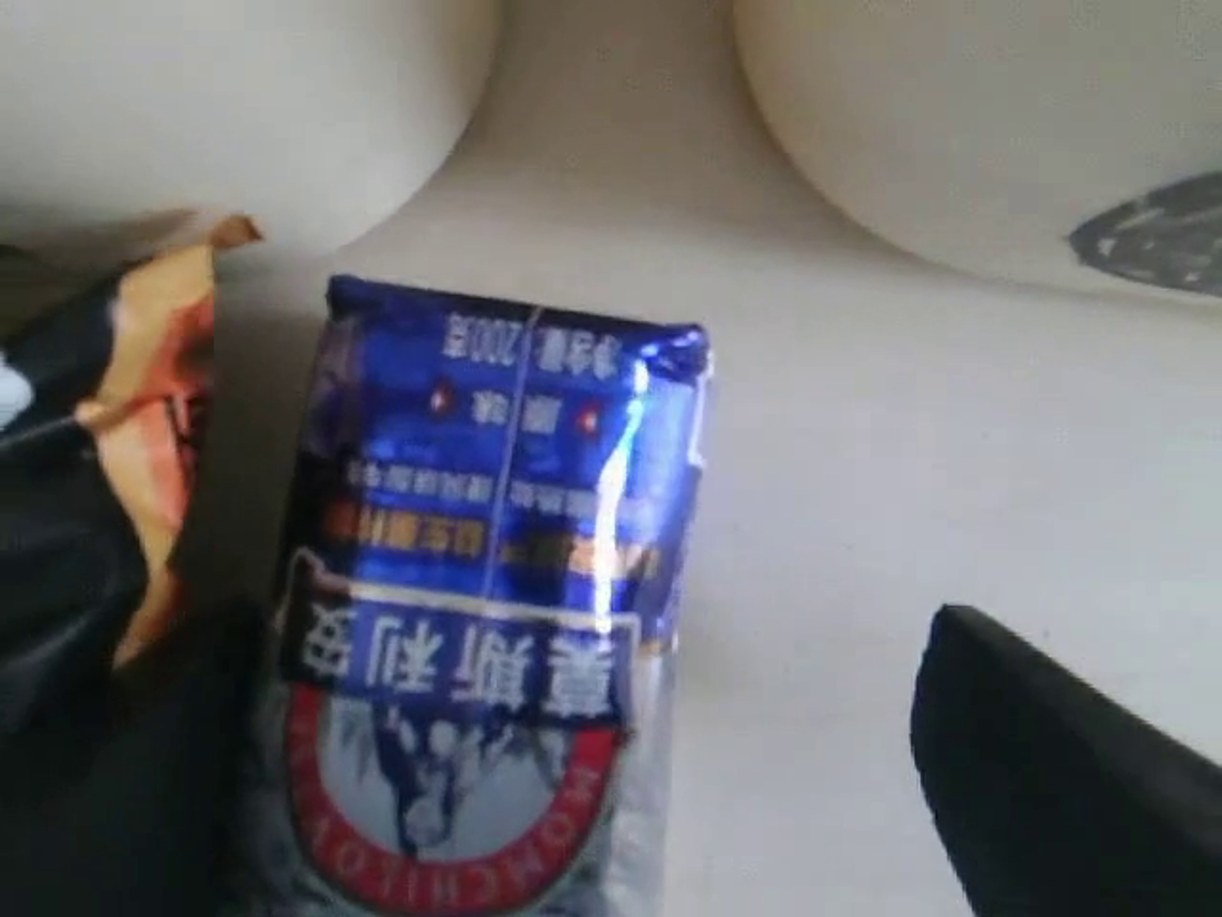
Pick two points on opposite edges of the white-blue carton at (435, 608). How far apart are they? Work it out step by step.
Physical span ~ 4.3 cm
Endpoints: (279, 593), (678, 632)
Span in pixels = sqrt((678 - 279)**2 + (632 - 593)**2) = 401 px
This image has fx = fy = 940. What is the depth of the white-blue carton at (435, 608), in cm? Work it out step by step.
Distance = focal length * physical span / span in pixels = 940 * 4.3 / 401 = 10.1 cm
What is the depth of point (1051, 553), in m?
0.14
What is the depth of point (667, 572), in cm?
10.2
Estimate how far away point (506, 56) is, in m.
0.15
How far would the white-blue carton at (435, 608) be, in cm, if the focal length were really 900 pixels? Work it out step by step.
Distance = focal length * physical span / span in pixels = 900 * 4.3 / 401 = 9.7 cm
